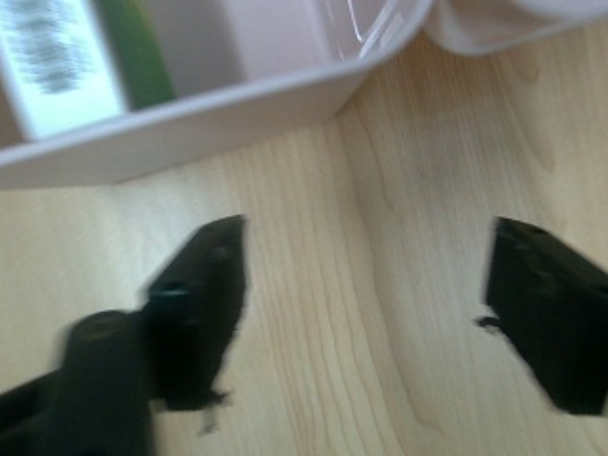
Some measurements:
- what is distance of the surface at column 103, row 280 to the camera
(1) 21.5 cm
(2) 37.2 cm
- (1)
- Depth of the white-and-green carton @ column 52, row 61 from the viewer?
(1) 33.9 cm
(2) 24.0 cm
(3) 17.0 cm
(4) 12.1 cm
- (4)
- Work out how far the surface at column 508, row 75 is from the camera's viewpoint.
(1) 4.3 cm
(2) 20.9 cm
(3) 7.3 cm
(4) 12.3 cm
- (2)
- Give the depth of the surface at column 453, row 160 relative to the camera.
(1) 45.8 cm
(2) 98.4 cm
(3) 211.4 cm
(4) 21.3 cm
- (4)
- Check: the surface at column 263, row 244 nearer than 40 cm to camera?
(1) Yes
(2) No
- (1)
